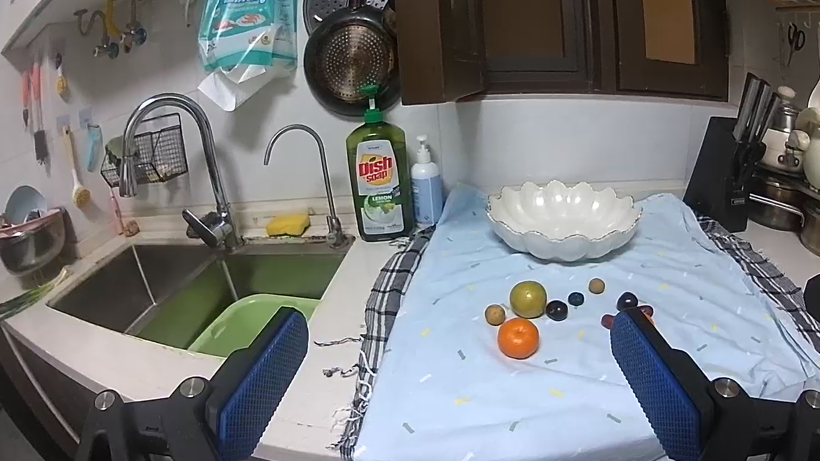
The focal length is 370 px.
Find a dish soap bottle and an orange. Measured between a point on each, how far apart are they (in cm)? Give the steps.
Dish soap bottle: at (375, 145), depth ≈ 63.4 cm
Orange: at (518, 336), depth ≈ 37.7 cm
Offset in the image plane ≈ 32.7 cm
Depth offset = 63.4 − 37.7 = 25.7 cm
Distance = √(offset in the image plane² + depth offset²) = √(32.7² + 25.7²) = 41.6 cm
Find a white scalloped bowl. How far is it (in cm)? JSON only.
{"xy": [564, 223], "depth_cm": 70.9}
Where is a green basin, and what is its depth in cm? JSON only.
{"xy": [246, 317], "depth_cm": 68.5}
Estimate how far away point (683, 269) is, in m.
0.508
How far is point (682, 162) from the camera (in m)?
0.763
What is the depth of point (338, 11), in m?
0.631
